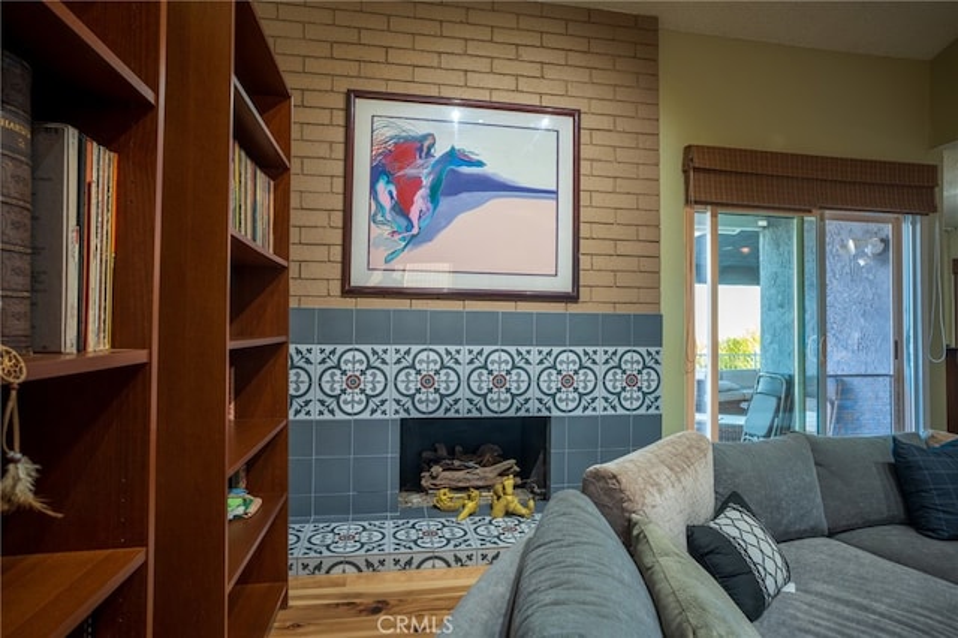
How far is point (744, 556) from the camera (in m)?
1.441
